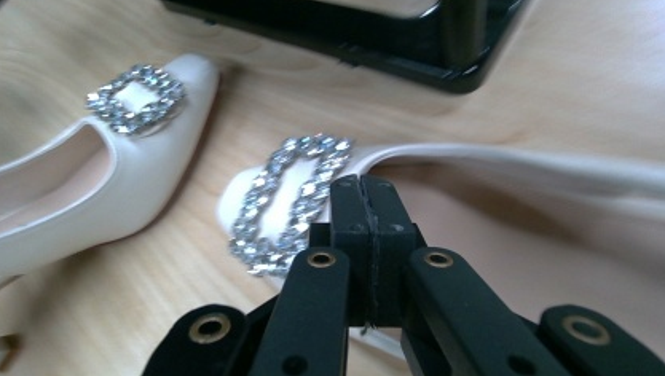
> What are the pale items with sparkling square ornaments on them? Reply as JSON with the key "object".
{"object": "shoes"}
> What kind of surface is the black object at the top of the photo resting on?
A light wooden surface
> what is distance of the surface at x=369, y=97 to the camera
About 180 mm.
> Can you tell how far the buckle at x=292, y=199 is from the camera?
About 157 mm.
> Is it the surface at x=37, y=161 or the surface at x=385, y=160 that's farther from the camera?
The surface at x=37, y=161.
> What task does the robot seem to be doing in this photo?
Handling a pair of shoes
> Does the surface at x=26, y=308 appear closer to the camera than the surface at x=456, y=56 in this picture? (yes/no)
No.
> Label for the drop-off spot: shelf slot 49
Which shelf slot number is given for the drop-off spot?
The drop-off spot is shelf slot 49.
